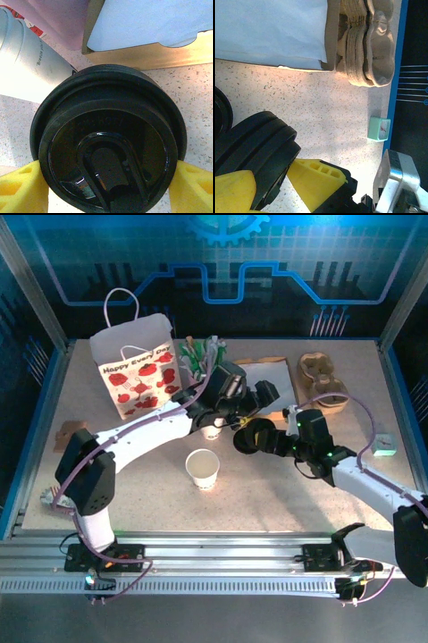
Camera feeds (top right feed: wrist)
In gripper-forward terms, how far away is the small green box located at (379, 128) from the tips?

Along where the gripper points, the separation between its tips and the small green box located at (379, 128) is 33.1 cm.

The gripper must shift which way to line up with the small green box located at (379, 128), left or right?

Horizontally, the small green box located at (379, 128) is offset from the gripper to the right.

